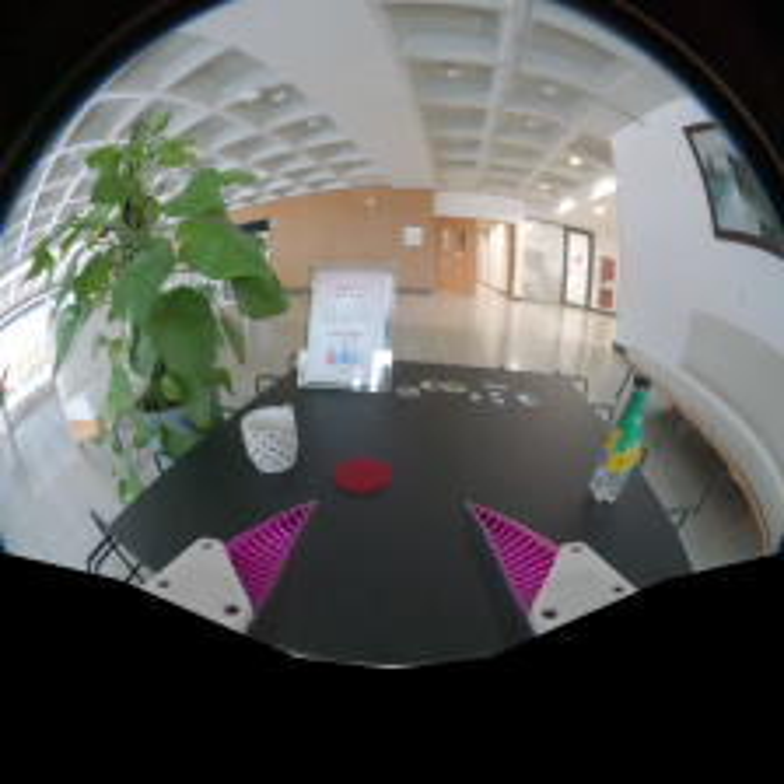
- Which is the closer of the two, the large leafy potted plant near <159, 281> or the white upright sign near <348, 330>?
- The large leafy potted plant, it seems.
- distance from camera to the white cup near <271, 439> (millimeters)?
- Maybe 432 millimeters.
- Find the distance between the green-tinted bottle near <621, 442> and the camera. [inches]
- Roughly 13.5 inches from the viewpoint.
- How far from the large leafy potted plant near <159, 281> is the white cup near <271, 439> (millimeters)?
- roughly 349 millimeters
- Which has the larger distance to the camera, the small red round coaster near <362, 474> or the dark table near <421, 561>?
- The small red round coaster sits farther back.
